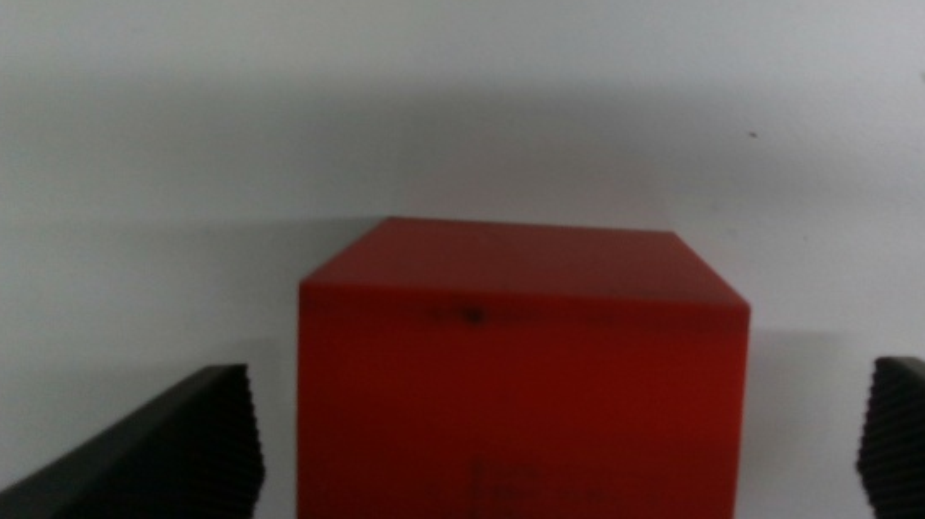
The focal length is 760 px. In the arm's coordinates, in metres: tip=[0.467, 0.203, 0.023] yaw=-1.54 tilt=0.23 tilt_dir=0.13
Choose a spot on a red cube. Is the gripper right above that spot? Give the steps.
Red cube: pixel (519, 362)
Where the gripper would land: (575, 416)
Offset right in the image: about -0.008 m
Offset up in the image: about 0.016 m
Image right, in the arm's axes = (cos(yaw), sin(yaw)) = (cos(-1.54), sin(-1.54)) = (0.031, -1.000)
Image up, in the arm's axes = (-sin(yaw), cos(yaw)) = (1.000, 0.031)
Move = offset right * image right + offset up * image up = -0.008 * (0.031, -1.000) + 0.016 * (1.000, 0.031) = (0.016, 0.008) m
Target = tip + move = (0.467, 0.203) + (0.016, 0.008) = (0.483, 0.211) m
Distance to move = sqrt(0.016^2 + 0.008^2) = 0.018 m
Lined up (within 0.02 m)? 0.018 < 0.02, so yes
